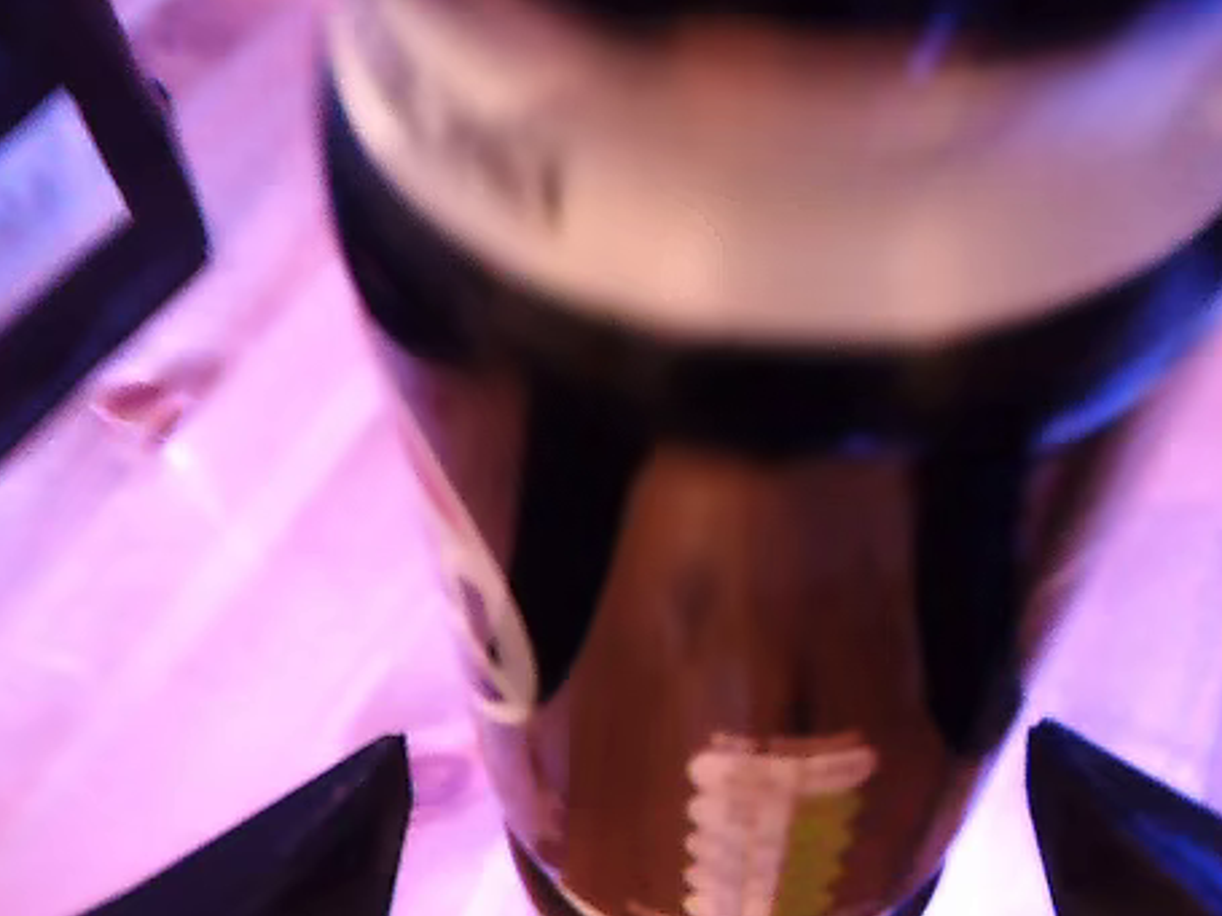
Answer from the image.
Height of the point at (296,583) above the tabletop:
0.0 cm
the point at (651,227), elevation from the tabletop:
22.4 cm
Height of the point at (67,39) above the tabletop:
8.5 cm
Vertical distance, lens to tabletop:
26.4 cm
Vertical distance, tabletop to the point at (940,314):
22.0 cm
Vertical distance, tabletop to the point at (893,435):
21.3 cm
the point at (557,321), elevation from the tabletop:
21.7 cm
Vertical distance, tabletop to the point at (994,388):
21.5 cm
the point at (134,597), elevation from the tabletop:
0.0 cm
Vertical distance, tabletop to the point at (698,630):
19.3 cm
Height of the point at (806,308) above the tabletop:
22.1 cm
